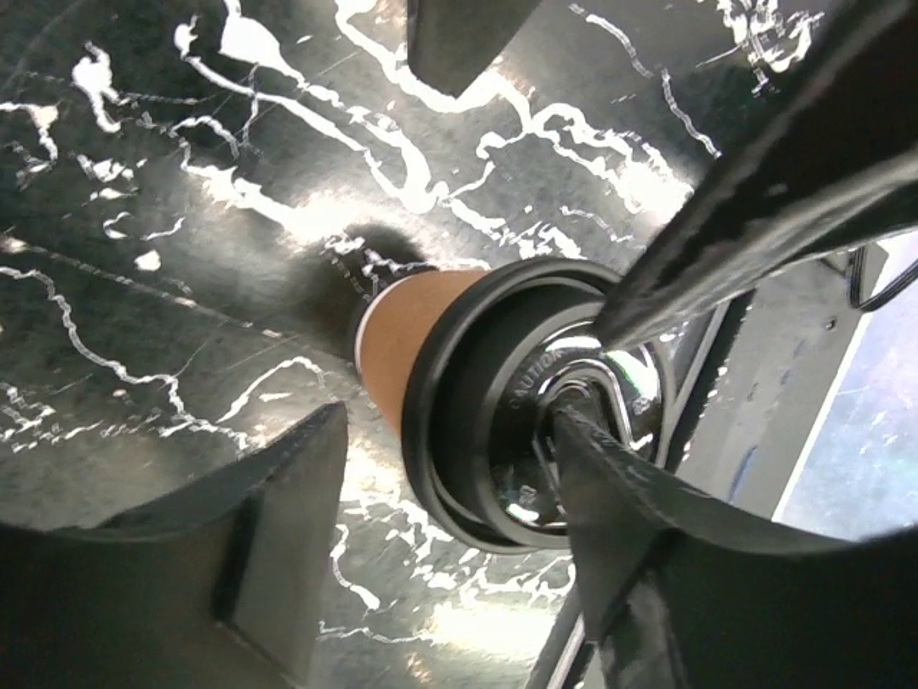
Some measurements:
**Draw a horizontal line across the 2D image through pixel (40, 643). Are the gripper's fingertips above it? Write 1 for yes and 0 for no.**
1.

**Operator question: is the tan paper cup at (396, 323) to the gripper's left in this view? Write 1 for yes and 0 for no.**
1

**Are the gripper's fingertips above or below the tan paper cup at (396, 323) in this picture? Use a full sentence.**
The gripper's fingertips appear below the tan paper cup at (396, 323) in the picture.

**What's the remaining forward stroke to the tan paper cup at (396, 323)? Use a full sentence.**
Along where the gripper points, the separation between its tips and the tan paper cup at (396, 323) is 4.4 centimetres.

